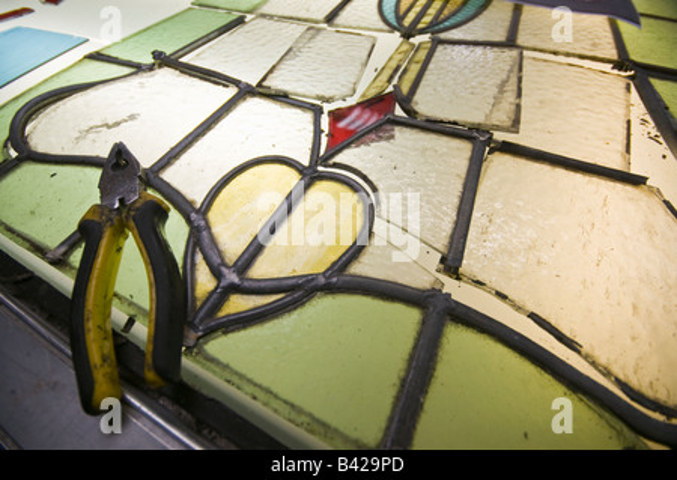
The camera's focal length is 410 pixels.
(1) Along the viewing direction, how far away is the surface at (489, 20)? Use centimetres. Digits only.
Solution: 45.7
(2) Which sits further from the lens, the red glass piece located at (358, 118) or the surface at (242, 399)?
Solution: red glass piece located at (358, 118)
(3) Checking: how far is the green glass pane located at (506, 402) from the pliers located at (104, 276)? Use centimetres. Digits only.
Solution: 22.5
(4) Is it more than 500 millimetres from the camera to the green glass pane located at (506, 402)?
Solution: No.
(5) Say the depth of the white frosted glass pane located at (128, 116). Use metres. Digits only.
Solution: 0.355
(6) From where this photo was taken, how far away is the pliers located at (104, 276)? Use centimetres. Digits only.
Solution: 22.1
